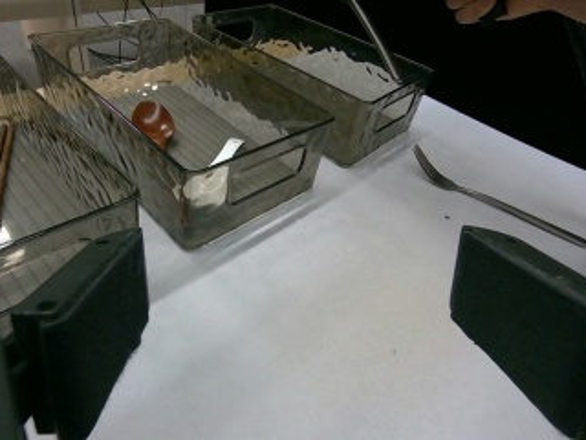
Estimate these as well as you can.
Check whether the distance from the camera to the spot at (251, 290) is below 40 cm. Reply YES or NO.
YES.

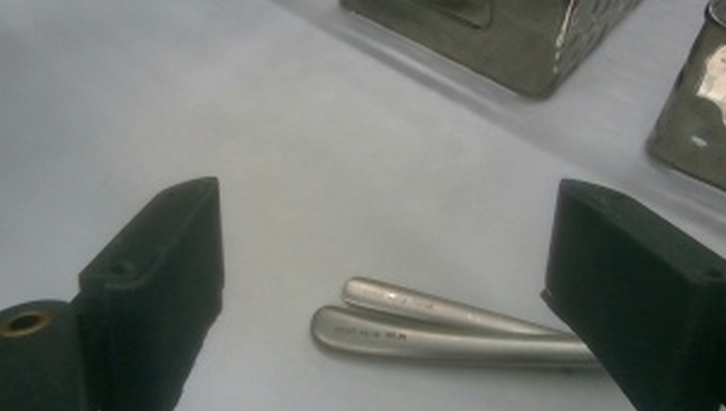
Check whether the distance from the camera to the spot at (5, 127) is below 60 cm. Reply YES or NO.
YES.

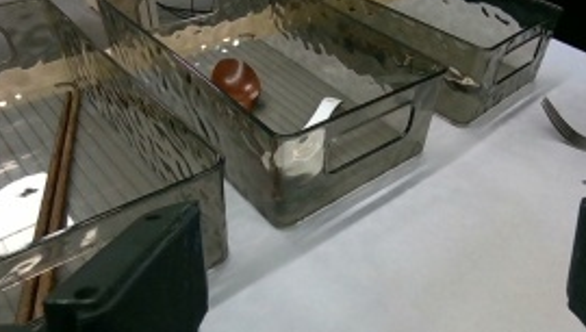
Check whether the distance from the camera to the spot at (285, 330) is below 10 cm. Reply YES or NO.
NO.

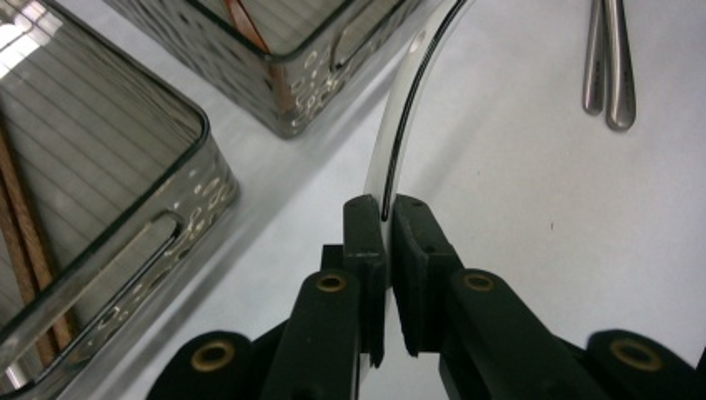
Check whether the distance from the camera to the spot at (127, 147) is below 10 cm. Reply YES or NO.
NO.

